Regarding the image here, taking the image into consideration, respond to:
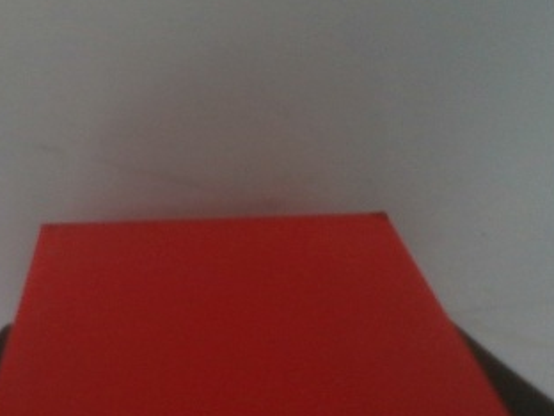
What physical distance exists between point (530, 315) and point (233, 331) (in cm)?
7.7

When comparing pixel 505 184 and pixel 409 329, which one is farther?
pixel 505 184

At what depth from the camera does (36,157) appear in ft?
0.402

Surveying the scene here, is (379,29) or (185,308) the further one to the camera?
(379,29)

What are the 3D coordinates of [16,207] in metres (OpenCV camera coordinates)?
(-0.041, 0.000, 0.125)

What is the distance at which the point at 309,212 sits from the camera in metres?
0.137

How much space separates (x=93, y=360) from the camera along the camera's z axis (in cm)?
9.1

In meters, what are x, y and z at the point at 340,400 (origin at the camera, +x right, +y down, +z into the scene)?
(0.007, 0.021, 0.090)

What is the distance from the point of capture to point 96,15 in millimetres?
118

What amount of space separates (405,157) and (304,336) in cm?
4.9

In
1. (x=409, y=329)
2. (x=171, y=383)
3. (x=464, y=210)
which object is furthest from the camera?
(x=464, y=210)

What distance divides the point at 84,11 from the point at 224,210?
3.9 centimetres

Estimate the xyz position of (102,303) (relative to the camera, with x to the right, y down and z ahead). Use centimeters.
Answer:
(-2.2, 1.2, 10.2)

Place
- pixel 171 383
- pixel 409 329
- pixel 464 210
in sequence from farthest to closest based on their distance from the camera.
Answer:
pixel 464 210 > pixel 409 329 > pixel 171 383

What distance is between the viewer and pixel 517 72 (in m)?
0.138

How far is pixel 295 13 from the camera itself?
0.125 meters

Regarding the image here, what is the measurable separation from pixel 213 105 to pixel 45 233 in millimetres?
33

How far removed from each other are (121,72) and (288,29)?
0.088 ft

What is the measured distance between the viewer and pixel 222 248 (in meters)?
0.117

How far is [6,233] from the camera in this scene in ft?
0.414

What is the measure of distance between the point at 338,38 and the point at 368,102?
1.2 cm

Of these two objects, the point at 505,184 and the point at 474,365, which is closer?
the point at 474,365

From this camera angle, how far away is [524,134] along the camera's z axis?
142mm
